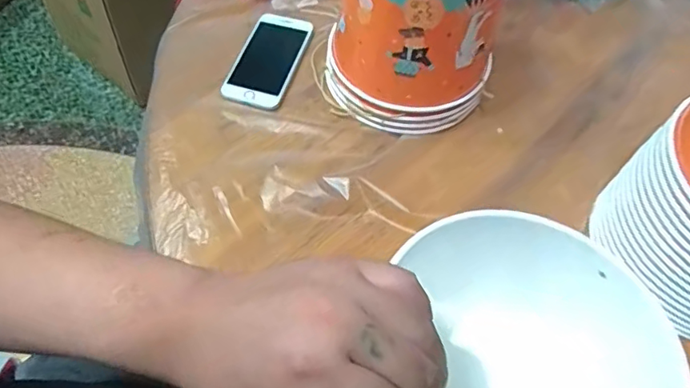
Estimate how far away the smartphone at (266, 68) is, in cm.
58.9
